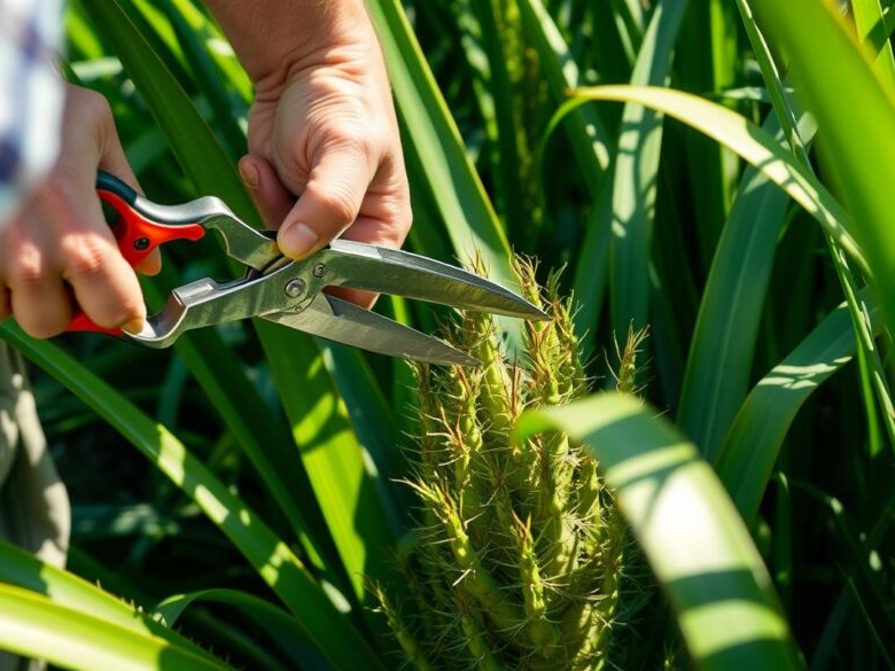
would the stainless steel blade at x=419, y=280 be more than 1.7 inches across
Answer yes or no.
no
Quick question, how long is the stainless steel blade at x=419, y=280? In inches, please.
approx. 4.3 inches
